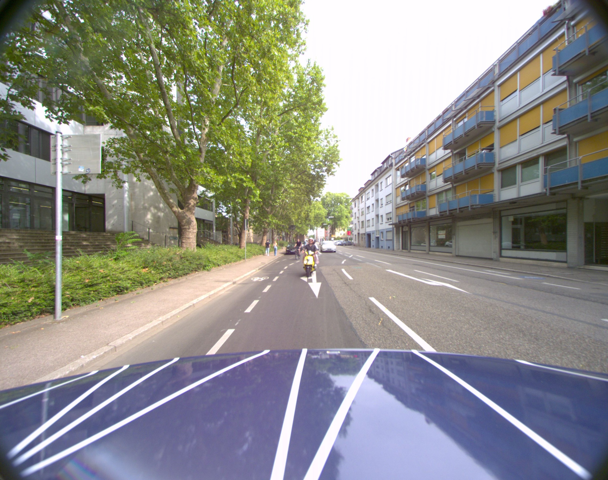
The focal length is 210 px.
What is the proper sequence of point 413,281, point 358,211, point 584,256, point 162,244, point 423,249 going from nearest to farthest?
point 413,281, point 584,256, point 162,244, point 423,249, point 358,211

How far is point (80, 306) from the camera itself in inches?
183

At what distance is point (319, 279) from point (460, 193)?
15785mm

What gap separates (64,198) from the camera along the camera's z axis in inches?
648

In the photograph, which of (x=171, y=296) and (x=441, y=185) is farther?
(x=441, y=185)

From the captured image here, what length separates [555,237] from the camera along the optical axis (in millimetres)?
17939

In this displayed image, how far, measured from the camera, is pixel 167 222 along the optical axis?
19.7 metres

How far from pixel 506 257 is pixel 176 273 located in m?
18.5

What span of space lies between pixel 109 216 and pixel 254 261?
1196cm

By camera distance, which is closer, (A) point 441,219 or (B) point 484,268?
(B) point 484,268

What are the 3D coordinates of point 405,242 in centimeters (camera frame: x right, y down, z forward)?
(1284, -2, 2733)

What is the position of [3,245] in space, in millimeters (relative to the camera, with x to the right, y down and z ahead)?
(-12336, 121, 8743)

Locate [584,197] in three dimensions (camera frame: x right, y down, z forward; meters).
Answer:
(12.65, -2.03, 9.67)

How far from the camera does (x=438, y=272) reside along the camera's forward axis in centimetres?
1116

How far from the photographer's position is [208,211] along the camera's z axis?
125 ft

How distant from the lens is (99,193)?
17.0 metres

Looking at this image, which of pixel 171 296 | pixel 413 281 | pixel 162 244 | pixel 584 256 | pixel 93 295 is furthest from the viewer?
pixel 162 244

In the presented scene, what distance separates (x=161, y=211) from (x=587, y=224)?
89.7 feet

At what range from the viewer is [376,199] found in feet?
128

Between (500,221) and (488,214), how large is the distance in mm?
994

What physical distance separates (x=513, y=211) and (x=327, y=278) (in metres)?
12.8

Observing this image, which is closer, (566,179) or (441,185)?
(566,179)

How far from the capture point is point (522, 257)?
12.6m
